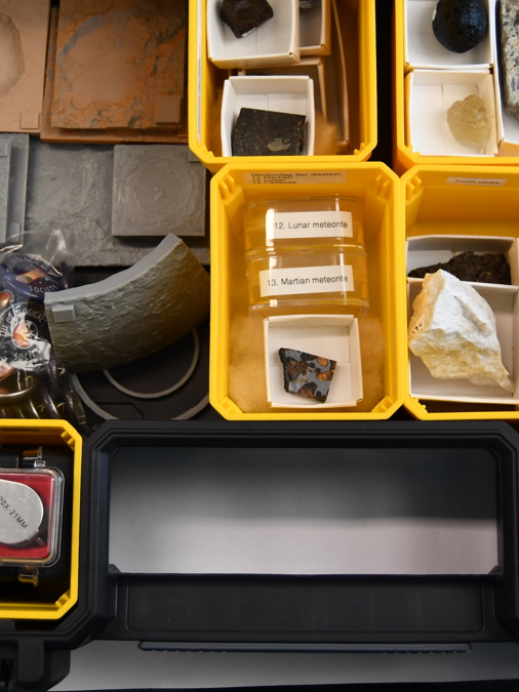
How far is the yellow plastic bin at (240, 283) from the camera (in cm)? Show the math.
Edges: (307, 162), (307, 418)
Actual size: about 11.8 cm
Size in pixels = 418 - 162 = 256 px
Focal length: about 1330 px
Distance from the camera = focal length * actual size / size in pixels = 1330 * 11.8 / 256 = 61.3 cm
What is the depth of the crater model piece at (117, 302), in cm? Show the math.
Edges: (52, 346), (205, 271)
Actual size: about 8.1 cm
Size in pixels = sqrt((205 - 52)^2 + (346 - 271)^2) = 170 px
Distance from the camera = focal length * actual size / size in pixels = 1330 * 8.1 / 170 = 63.4 cm
